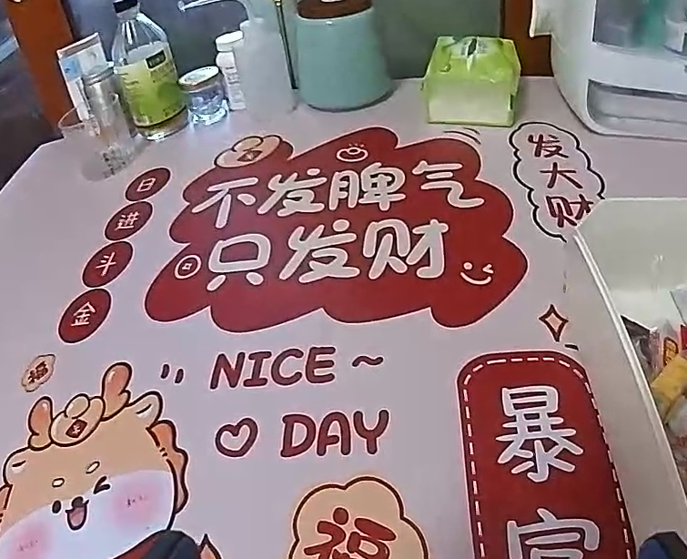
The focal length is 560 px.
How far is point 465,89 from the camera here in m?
0.583

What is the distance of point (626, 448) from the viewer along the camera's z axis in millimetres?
271

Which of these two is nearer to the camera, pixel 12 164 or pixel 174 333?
pixel 174 333

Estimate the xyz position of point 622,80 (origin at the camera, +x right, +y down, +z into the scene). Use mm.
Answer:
(275, -218, 501)

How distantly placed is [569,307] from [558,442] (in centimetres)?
10.5

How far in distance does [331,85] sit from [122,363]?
40.6cm

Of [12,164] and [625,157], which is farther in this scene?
[12,164]

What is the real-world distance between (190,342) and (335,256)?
0.457ft

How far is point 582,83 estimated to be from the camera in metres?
0.530

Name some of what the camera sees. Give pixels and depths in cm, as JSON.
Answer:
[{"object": "printed tablecloth", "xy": [323, 259], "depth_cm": 47.4}]

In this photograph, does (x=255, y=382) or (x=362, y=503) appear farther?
(x=255, y=382)

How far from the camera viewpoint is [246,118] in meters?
0.704

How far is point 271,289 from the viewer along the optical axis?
0.458 metres

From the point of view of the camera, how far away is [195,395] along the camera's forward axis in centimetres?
39.1

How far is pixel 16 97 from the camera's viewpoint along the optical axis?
167.6 cm

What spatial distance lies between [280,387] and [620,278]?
0.865 feet

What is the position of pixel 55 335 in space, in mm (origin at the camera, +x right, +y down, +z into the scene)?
(-267, 40, 468)

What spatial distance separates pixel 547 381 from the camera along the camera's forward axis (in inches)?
13.90
